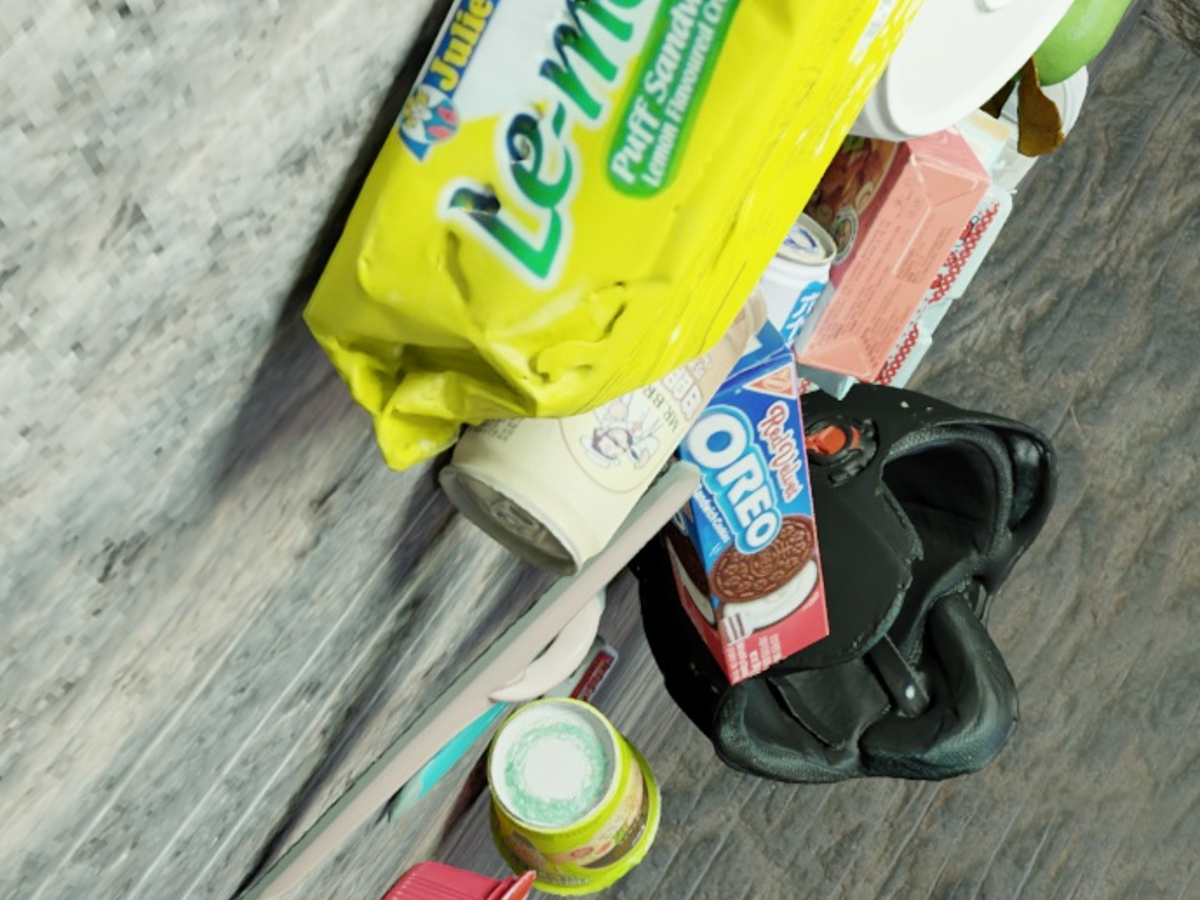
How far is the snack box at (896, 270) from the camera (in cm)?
85.6
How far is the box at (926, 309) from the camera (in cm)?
101.5
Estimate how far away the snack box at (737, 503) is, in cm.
68.3
